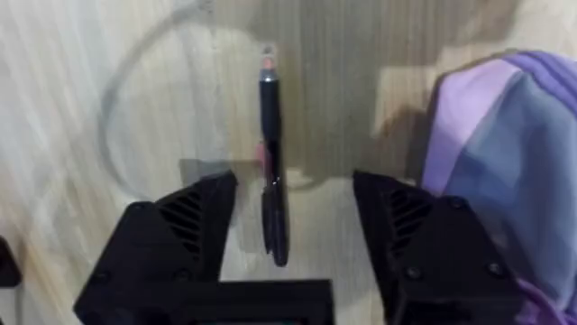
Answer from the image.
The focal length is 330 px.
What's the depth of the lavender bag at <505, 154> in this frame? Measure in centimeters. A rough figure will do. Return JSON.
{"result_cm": 14}
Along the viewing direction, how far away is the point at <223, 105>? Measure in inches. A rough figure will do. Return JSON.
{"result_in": 8}
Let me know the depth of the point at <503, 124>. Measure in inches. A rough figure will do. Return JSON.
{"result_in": 6}
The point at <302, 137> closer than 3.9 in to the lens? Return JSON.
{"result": false}
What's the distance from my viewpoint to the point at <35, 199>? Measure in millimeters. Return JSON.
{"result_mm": 228}
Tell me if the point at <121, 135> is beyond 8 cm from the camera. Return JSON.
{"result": true}
